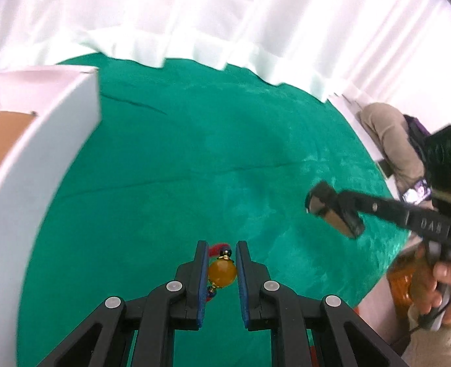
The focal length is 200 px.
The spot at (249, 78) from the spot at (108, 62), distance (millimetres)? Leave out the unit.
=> 388
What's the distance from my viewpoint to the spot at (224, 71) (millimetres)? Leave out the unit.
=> 503
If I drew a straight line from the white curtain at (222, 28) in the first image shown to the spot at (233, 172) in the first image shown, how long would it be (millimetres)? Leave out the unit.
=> 400
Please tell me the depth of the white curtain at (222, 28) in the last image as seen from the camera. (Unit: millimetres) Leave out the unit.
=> 411
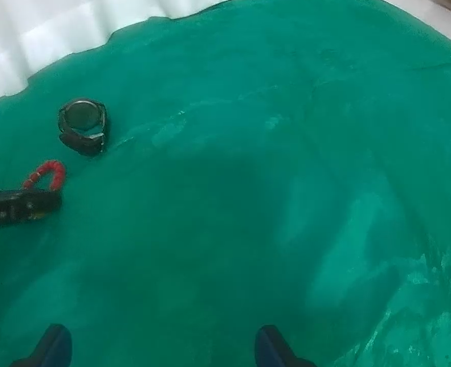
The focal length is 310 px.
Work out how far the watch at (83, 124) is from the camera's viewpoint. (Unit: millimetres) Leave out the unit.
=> 303
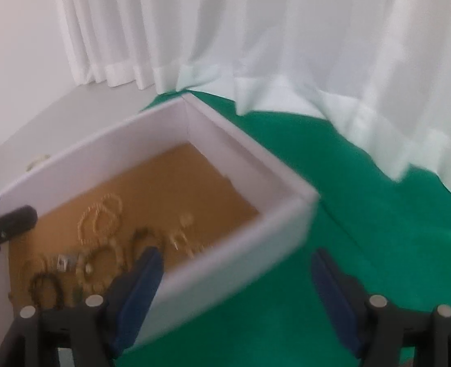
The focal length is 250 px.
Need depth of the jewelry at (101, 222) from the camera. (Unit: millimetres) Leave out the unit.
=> 378
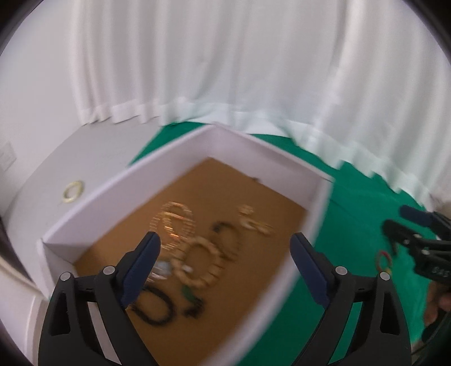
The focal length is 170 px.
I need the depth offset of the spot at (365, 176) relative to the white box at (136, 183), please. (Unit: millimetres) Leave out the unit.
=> 187
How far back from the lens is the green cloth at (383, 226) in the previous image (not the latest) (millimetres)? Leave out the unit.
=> 328
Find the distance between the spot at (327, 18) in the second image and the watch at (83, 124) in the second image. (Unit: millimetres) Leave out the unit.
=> 357
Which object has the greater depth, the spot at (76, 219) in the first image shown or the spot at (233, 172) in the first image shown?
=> spot at (233, 172) in the first image shown
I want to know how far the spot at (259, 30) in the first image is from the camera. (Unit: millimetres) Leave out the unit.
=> 456
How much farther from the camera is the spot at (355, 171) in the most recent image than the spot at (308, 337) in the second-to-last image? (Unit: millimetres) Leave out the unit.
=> 269
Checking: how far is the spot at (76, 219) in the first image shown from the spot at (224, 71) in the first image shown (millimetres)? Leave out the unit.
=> 505
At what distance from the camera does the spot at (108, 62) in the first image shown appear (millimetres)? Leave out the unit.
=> 379
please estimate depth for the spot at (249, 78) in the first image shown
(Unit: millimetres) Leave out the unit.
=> 524
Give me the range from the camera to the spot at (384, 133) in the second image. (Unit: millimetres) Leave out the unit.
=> 224
